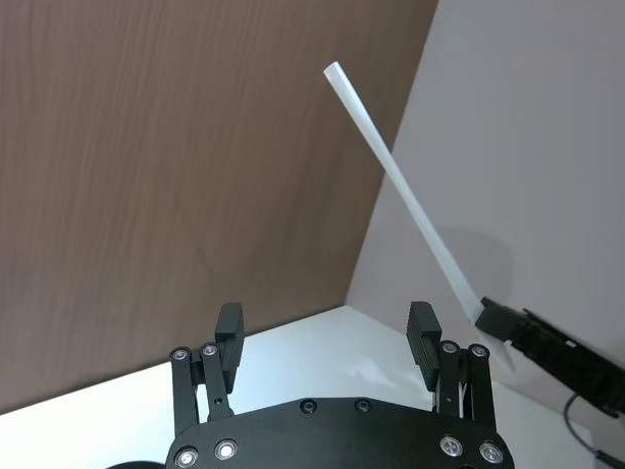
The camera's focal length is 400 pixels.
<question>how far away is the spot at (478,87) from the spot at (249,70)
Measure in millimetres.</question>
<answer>Around 457 mm.</answer>
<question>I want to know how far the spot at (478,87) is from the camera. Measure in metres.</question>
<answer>About 0.720 m.</answer>
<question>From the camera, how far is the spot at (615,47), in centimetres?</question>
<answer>About 59.4 cm.</answer>
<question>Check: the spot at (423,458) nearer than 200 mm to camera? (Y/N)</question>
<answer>Y</answer>
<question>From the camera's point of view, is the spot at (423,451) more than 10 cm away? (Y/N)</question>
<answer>Y</answer>
